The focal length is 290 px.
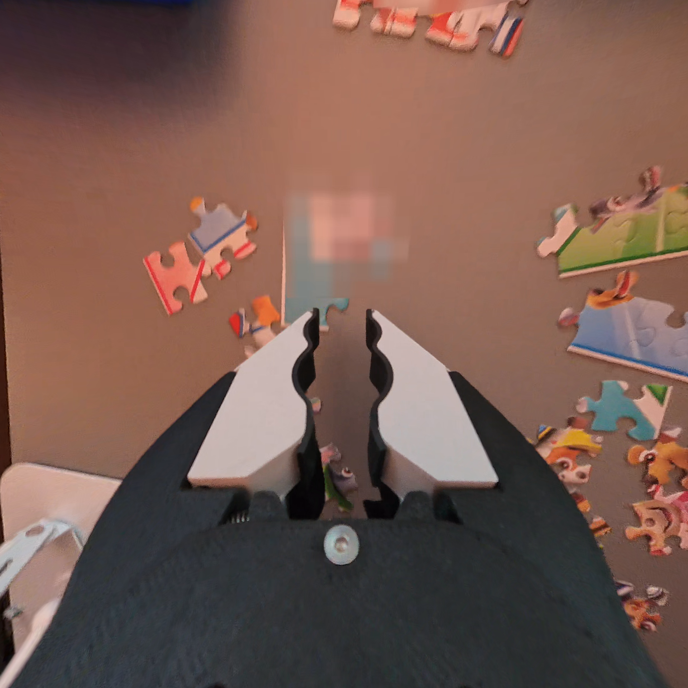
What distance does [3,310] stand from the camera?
0.704 feet

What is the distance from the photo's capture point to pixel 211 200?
18.6 cm

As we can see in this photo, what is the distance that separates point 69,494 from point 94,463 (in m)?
0.034

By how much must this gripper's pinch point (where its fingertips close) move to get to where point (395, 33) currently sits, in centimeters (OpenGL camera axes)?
(2.9, 15.7, -0.8)

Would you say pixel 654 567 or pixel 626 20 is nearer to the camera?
pixel 626 20

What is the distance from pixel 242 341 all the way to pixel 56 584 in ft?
0.881

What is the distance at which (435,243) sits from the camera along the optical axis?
17.6 cm

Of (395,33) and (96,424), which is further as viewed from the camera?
(96,424)

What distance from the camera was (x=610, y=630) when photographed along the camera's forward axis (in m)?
0.043

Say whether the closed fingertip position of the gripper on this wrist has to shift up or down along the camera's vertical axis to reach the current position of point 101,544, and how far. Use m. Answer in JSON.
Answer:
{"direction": "down", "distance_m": 0.052}

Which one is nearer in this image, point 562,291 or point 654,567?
point 562,291

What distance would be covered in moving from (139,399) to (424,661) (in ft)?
0.790

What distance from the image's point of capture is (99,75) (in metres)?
0.180

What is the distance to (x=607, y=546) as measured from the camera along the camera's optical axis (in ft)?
0.639

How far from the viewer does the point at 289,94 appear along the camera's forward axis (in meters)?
0.171

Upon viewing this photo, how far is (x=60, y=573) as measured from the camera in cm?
23.9

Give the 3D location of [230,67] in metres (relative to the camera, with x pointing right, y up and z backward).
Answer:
(-0.067, 0.164, -0.172)

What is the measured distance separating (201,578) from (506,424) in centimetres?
7.4

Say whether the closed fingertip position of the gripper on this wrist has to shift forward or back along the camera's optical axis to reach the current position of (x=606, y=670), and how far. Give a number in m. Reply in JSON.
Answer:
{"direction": "back", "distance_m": 0.114}

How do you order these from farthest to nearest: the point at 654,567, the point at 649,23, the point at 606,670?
the point at 654,567
the point at 649,23
the point at 606,670

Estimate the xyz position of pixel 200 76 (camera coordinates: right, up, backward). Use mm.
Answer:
(-87, 162, -174)

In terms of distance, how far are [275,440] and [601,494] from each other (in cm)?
23.3

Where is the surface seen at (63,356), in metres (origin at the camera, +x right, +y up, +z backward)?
(-0.210, -0.009, -0.216)

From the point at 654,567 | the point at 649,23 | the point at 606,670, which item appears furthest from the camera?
the point at 654,567

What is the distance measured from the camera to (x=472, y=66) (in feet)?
0.522

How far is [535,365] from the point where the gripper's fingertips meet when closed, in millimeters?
127

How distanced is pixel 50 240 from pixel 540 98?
12.66 inches
